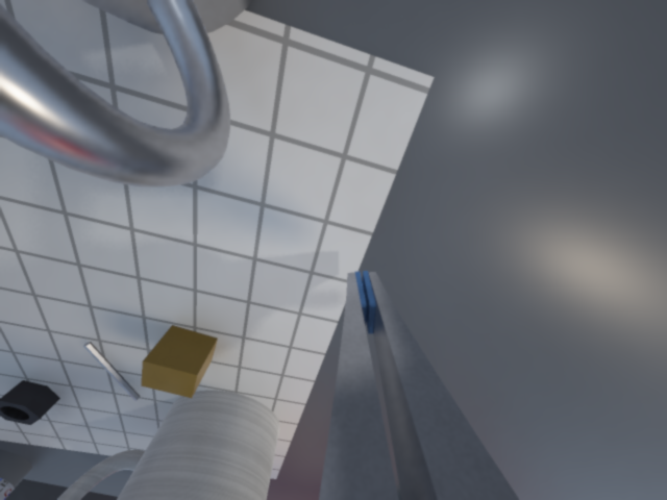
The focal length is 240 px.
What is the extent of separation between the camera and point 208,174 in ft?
0.314

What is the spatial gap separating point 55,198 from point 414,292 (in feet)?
0.545

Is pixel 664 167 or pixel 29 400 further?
pixel 29 400

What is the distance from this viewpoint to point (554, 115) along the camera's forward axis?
85 millimetres

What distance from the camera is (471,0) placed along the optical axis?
0.071m

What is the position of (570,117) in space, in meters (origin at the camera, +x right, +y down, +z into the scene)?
(0.084, -0.047, 0.085)

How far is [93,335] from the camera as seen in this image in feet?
0.463

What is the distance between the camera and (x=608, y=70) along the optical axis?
0.078 metres

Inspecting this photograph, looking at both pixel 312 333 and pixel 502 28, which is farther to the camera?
pixel 312 333

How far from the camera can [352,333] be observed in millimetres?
59

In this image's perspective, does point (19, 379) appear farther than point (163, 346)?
Yes

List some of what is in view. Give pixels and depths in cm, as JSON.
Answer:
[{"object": "nut", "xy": [28, 401], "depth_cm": 15.6}, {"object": "block", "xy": [178, 361], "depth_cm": 12.1}]

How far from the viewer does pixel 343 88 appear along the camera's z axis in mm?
81

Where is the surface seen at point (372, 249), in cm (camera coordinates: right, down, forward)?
(1.8, 0.0, 11.2)

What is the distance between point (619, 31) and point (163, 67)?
145mm

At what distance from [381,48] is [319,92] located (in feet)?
0.077

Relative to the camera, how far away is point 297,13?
7.3 centimetres
